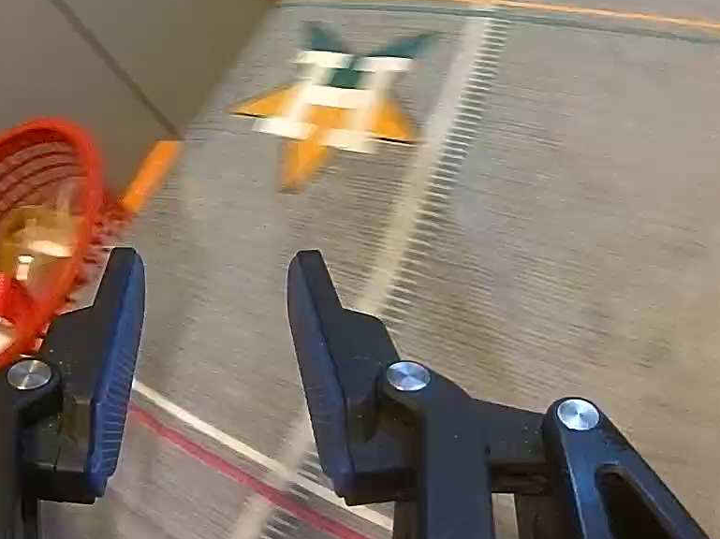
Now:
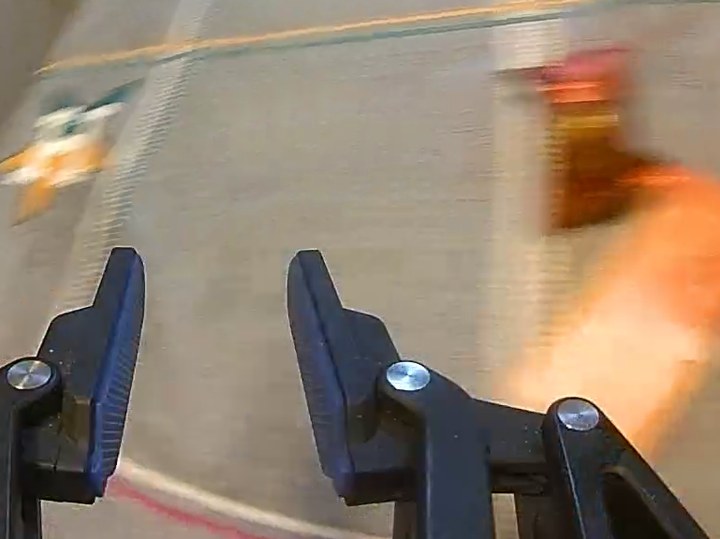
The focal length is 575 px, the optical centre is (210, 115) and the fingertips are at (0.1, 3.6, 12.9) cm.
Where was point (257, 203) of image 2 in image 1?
[615, 218]
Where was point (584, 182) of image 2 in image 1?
out of view
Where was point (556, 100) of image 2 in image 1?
out of view
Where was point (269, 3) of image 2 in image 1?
out of view
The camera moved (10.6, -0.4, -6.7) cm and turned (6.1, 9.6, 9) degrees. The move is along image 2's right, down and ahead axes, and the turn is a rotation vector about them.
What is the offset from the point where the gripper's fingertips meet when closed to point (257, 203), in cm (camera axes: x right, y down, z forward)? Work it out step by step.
In image 1: (615, 218)
Lens distortion: too large to triangulate
Depth ≈ 25.7 cm
Right of the camera = (x − centre x) × depth / focal length = (257 − 210) × 25.7 / 575 = 2.1 cm
Down from the camera = (y − centre y) × depth / focal length = (203 − 115) × 25.7 / 575 = 3.9 cm
Offset = (right, down, depth) − fingertips = (2.1, 3.9, 25.7) − (0.1, 3.6, 12.9) = (2.0, 0.3, 12.8) cm
Between the fingers? no
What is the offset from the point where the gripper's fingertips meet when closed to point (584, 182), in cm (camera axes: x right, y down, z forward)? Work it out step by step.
In image 1: out of view, so can't triangulate
Depth ≈ 16.9 cm
Right of the camera ≈ 13.1 cm
Down from the camera ≈ 2.4 cm
Offset = (right, down, depth) − fingertips = (13.1, 2.4, 16.9) − (0.1, 3.6, 12.9) = (13.0, -1.2, 4.0) cm
Between the fingers? no
